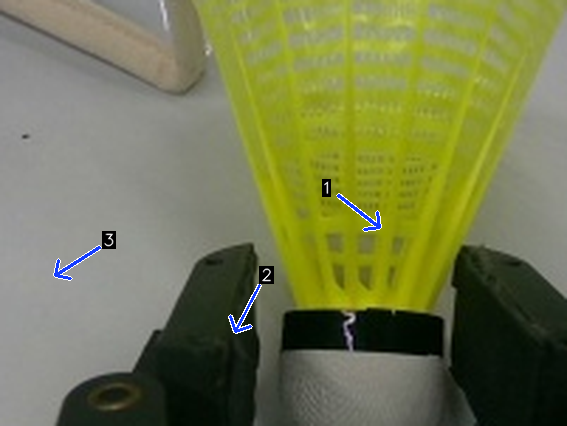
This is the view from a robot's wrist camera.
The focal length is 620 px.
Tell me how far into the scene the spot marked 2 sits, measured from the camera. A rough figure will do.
Looks like 3 inches.
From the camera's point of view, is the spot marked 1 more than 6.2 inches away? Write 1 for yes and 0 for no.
0
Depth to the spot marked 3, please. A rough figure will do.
Around 5 inches.
